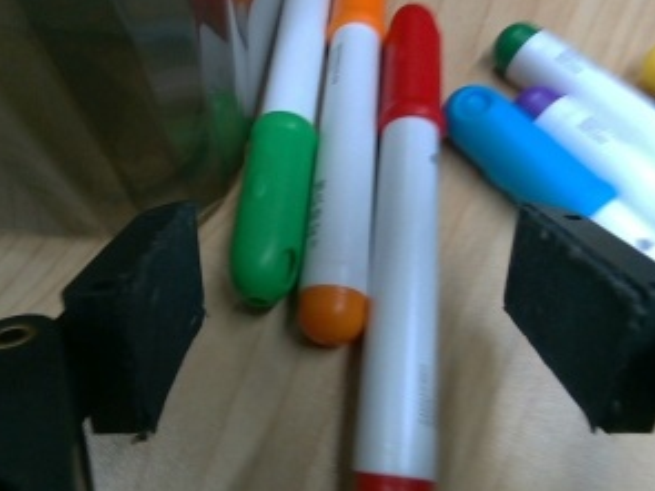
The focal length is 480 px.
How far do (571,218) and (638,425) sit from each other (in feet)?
0.112

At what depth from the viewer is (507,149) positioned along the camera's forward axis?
12.0 cm

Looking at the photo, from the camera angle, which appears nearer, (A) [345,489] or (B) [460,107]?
(A) [345,489]

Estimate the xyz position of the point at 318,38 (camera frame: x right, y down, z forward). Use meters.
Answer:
(-0.003, -0.058, 0.135)

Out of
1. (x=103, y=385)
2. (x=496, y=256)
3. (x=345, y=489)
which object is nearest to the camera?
(x=103, y=385)

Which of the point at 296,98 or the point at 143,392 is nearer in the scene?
the point at 143,392

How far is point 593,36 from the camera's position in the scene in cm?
15.4

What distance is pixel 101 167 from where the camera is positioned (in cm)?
9.3

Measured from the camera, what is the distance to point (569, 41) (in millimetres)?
153

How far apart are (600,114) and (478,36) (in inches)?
2.01

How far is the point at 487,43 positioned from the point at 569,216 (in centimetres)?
9.0

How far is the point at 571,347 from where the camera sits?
7.7 centimetres

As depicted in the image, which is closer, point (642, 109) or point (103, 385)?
point (103, 385)

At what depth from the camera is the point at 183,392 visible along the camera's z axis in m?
0.103

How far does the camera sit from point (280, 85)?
0.406 feet

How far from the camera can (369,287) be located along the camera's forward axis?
103 mm

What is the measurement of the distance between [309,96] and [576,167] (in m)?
0.067

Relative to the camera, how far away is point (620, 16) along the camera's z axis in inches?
6.24

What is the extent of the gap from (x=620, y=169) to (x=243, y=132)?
9.2cm

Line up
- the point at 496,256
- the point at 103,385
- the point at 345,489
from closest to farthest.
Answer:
the point at 103,385, the point at 345,489, the point at 496,256

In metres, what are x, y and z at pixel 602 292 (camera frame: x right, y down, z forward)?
(0.039, 0.007, 0.068)

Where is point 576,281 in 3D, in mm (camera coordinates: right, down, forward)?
(38, 5, 75)
